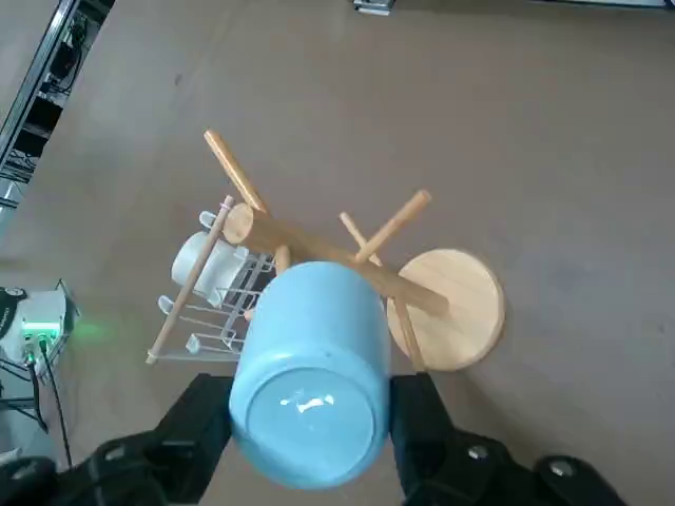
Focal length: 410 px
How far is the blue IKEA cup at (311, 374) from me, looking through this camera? 12 cm.
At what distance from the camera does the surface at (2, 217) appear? The camera is 205 cm from the surface at (2, 217).
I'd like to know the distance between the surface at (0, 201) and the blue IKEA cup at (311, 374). About 263 cm.
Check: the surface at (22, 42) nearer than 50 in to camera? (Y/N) N
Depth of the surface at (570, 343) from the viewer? 43 cm or so.
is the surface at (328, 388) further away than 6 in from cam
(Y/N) N
